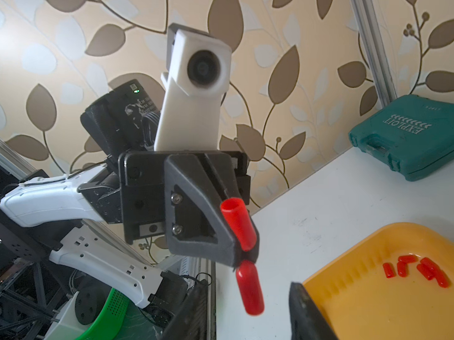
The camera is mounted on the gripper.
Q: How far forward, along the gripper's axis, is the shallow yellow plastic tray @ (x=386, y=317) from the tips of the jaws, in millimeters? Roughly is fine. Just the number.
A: 137
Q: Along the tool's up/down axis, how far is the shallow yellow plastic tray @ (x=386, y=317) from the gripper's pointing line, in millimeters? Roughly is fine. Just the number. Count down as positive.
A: 231
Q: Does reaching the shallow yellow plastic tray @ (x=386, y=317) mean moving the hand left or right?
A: right
